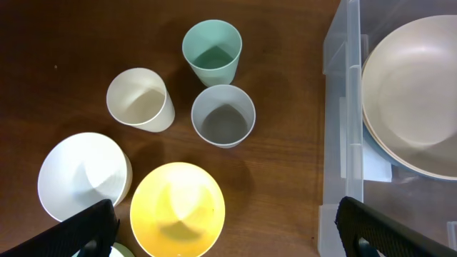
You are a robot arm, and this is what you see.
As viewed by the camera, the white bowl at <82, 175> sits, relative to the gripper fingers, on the left.
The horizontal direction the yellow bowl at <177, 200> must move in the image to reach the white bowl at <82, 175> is left.
